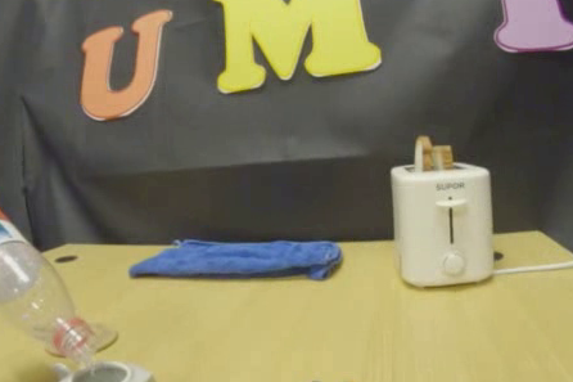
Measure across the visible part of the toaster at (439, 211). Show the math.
Real span ≈ 13.1 cm
Edges: (392, 214), (492, 208)
Apparent span = √((492 − 392)² + (214 − 208)²) = 100 px
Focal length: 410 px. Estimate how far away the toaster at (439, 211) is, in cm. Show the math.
Depth = focal length × real span / apparent span = 410 × 13.1 / 100 = 53.7 cm
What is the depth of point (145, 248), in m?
0.868
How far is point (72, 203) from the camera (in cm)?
98.1
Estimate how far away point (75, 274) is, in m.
0.675
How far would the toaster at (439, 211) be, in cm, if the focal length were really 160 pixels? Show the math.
Depth = focal length × real span / apparent span = 160 × 13.1 / 100 = 21.0 cm
